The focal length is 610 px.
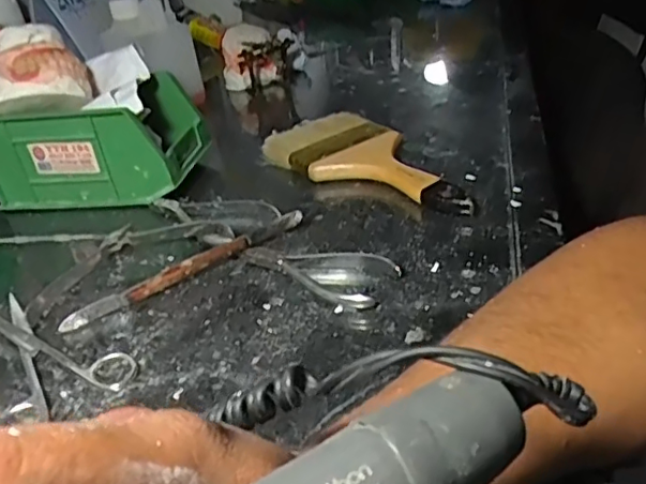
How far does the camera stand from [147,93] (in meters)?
0.58

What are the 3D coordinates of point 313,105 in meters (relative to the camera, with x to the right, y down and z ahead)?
(-0.012, -0.178, 0.803)

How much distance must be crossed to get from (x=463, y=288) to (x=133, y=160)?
30.0 centimetres

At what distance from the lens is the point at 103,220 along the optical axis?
1.773ft

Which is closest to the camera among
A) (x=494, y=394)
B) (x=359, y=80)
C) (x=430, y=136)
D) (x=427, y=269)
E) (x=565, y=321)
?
(x=494, y=394)

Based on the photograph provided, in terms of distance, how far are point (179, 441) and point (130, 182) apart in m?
0.44

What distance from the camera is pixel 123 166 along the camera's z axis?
52.7 cm

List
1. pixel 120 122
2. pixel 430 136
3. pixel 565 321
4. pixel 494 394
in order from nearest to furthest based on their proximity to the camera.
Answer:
pixel 494 394, pixel 565 321, pixel 120 122, pixel 430 136

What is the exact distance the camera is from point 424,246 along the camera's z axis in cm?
41.7

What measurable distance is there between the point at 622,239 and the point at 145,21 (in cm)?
60.7

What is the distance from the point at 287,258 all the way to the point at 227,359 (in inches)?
3.65

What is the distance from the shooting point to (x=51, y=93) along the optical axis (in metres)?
0.51

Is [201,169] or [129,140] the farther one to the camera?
[201,169]

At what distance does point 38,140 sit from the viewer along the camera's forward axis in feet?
1.72

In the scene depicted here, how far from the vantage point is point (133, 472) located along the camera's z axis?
116mm

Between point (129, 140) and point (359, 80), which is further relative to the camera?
point (359, 80)

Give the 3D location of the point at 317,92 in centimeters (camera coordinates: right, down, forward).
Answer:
(-0.7, -19.7, 81.1)

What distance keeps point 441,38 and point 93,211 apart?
83.3 centimetres

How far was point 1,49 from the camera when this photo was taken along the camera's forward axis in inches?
20.37

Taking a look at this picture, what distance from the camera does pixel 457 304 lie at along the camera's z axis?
1.192ft

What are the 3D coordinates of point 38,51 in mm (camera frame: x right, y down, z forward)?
(-232, -155, 517)

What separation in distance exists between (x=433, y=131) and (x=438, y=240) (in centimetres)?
19.7
